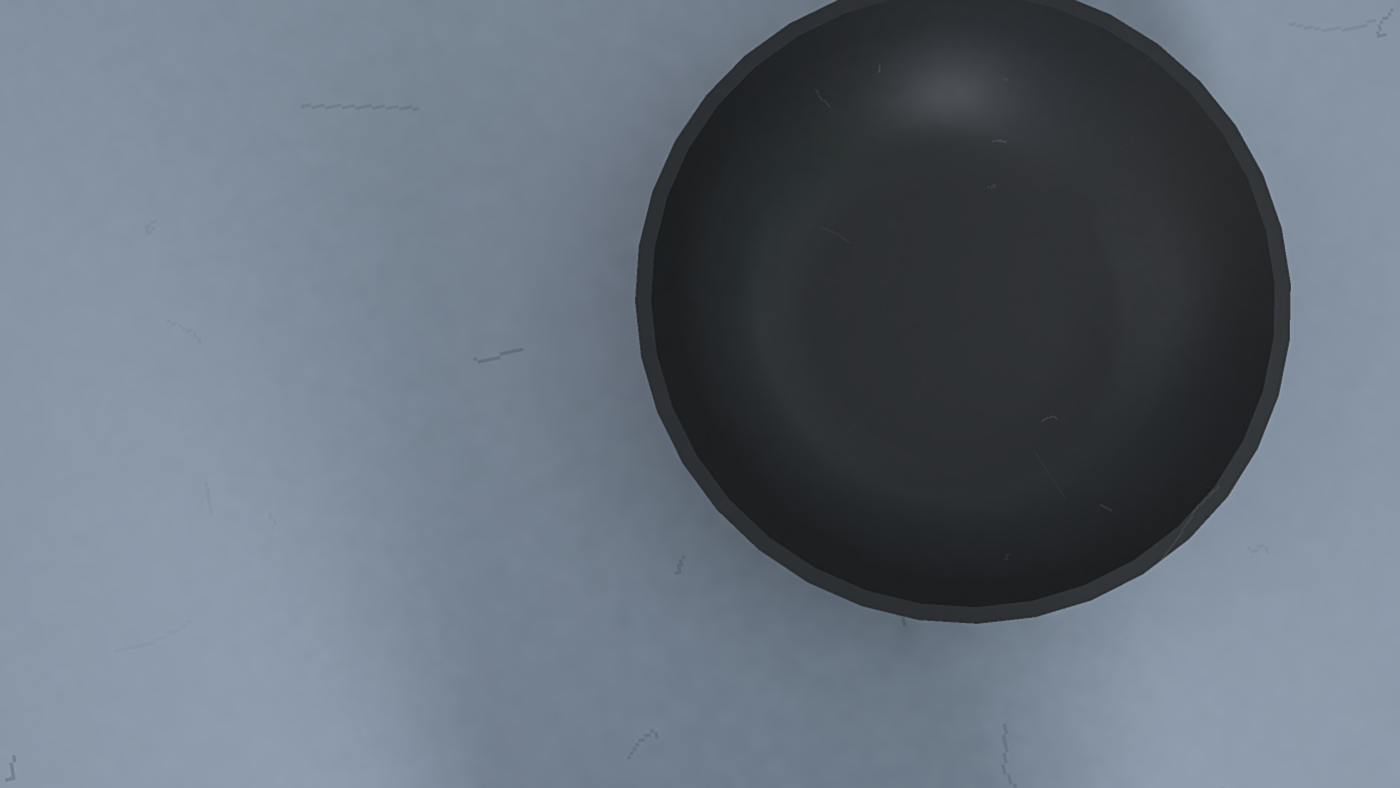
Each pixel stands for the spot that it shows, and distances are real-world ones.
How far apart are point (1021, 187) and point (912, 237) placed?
25 mm

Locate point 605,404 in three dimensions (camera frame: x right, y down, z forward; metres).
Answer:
(-0.019, 0.002, 0.282)

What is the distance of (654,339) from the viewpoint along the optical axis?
25.5cm

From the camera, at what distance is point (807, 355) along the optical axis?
0.279 metres

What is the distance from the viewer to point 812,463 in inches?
10.71

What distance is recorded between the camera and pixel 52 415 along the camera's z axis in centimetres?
28.3

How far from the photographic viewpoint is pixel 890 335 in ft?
0.915

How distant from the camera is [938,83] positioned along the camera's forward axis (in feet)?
0.906

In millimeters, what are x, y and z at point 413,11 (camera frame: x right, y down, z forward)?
(-61, -81, 292)

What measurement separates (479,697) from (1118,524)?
0.130 metres

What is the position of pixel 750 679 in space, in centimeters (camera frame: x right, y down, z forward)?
(1.0, 5.8, 27.6)

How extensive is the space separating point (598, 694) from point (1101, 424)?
0.115 m

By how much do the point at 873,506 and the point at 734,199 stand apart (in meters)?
0.067

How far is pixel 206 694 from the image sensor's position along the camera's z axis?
277 mm

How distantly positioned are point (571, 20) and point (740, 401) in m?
0.091

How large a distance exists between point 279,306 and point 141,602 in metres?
0.066

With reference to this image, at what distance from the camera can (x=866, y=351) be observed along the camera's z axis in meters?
0.279

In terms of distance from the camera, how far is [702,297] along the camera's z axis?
26.9 centimetres
